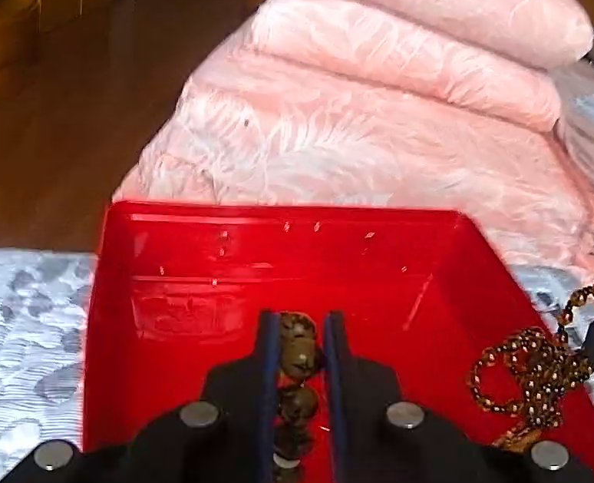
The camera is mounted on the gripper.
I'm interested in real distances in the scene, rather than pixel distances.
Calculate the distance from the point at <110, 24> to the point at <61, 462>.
About 260.4 cm apart.
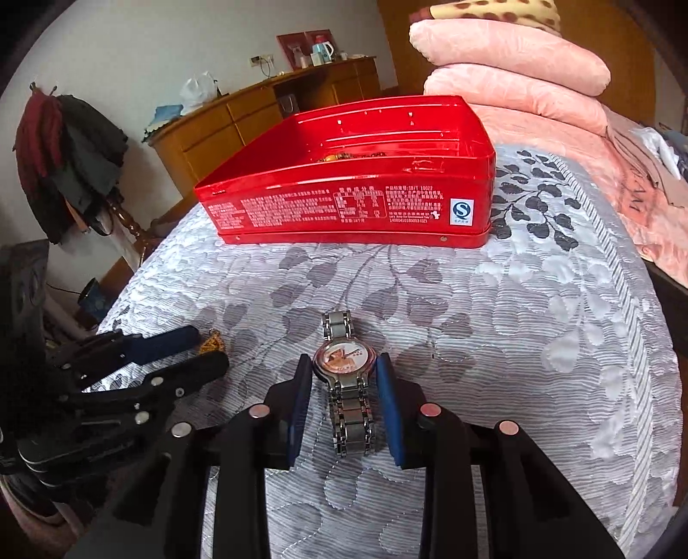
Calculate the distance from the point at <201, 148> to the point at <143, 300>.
About 140.8 cm apart.
